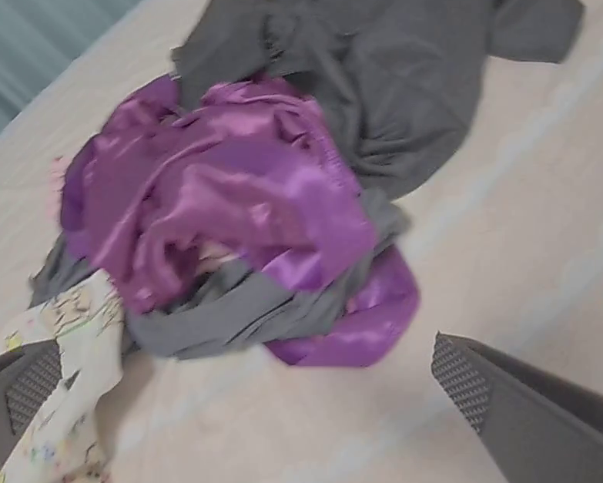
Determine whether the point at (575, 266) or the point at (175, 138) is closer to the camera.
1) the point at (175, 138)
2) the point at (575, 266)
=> 2)
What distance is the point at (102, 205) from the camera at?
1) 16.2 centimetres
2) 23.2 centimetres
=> 2)
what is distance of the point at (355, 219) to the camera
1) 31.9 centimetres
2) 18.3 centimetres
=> 2)
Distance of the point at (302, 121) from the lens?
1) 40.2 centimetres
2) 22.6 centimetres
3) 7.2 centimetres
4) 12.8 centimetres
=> 2)
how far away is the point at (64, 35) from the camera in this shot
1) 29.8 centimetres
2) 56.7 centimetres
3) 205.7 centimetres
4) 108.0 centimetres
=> 4)
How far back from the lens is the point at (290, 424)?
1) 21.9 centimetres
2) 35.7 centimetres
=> 1)
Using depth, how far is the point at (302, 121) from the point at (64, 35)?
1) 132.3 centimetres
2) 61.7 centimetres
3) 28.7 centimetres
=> 1)
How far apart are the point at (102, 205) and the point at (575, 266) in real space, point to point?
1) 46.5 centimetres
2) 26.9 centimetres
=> 2)
